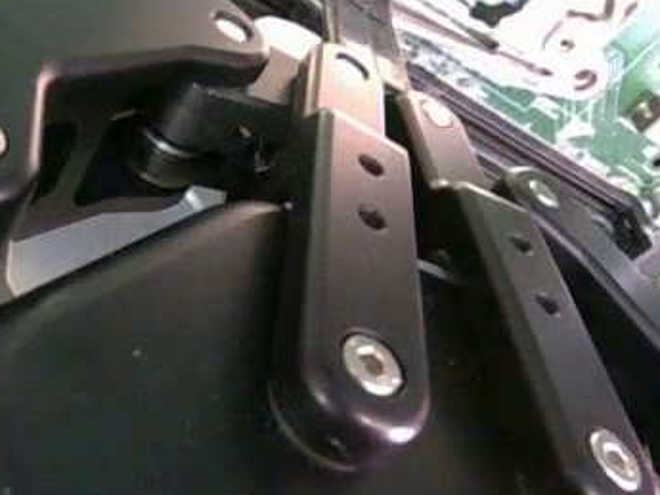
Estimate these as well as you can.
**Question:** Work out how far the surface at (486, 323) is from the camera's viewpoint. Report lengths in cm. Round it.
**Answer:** 8

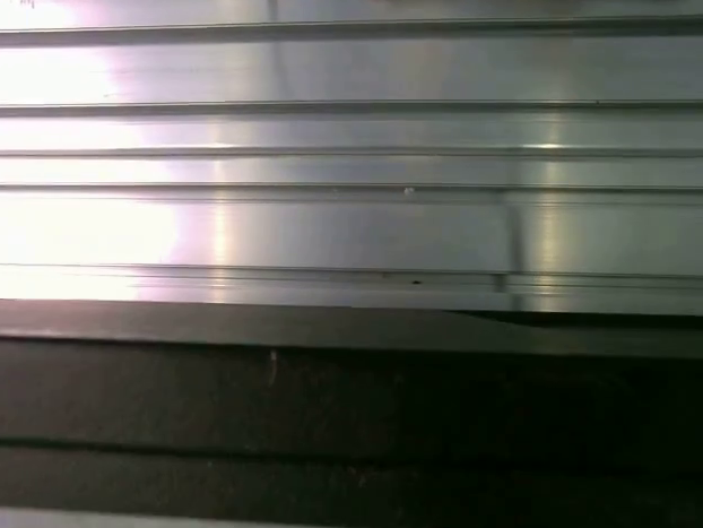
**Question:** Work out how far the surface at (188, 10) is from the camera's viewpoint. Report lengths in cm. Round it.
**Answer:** 22

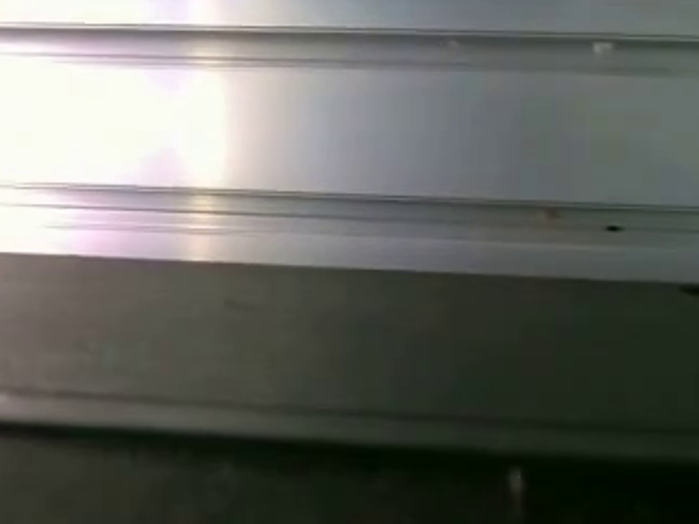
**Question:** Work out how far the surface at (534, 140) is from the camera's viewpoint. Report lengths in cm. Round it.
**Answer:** 22

